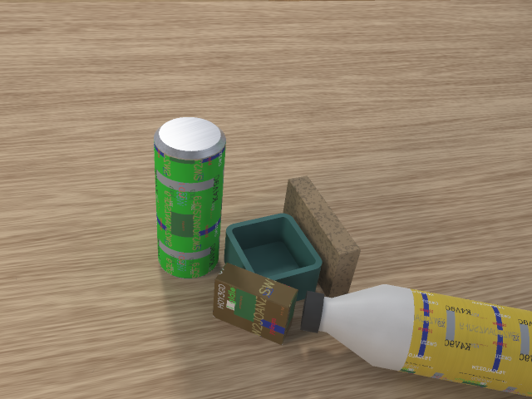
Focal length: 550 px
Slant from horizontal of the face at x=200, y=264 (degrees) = 90
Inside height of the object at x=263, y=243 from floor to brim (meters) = 0.03
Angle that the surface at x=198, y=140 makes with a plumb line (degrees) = 90
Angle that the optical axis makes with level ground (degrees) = 40
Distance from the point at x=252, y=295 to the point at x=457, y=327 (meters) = 0.15
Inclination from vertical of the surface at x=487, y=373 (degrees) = 11
